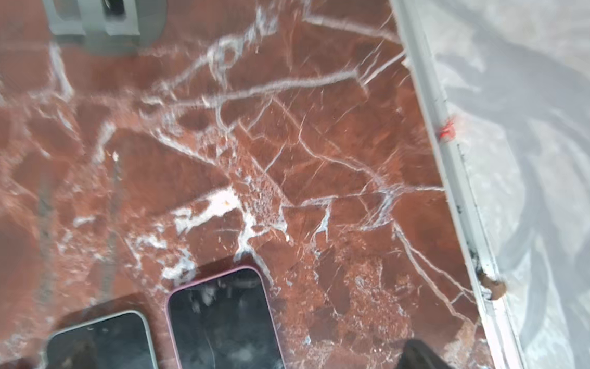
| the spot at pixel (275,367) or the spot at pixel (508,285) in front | the spot at pixel (275,367) |
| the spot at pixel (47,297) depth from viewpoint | 23.4 cm |
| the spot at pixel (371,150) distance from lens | 29.1 cm |
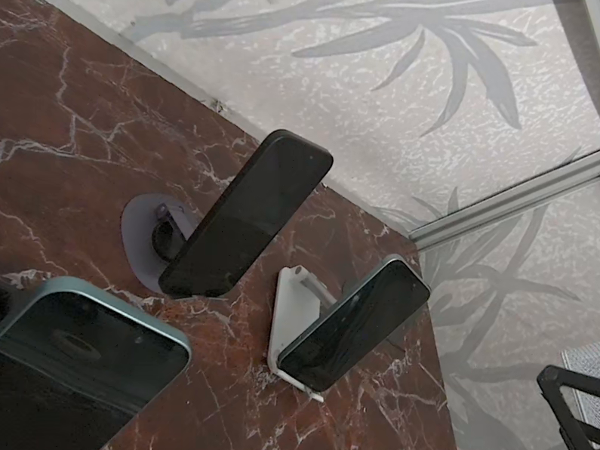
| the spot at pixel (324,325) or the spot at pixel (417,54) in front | the spot at pixel (324,325) |
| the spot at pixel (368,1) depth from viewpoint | 50.6 cm |
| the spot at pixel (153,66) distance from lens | 53.7 cm |
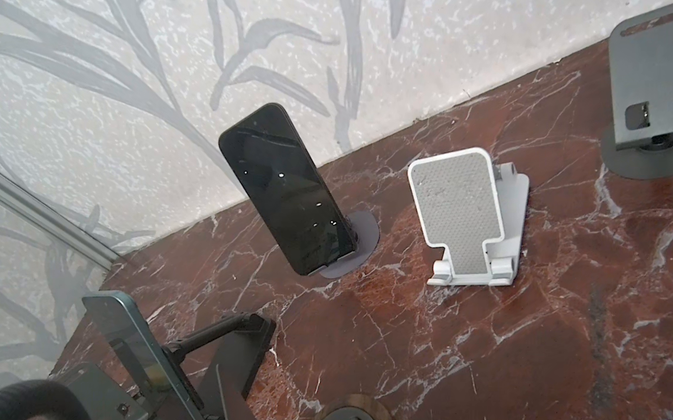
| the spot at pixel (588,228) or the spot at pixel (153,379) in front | the spot at pixel (588,228) |
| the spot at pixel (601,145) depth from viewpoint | 33.2 cm |
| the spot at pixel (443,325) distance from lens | 30.9 cm |
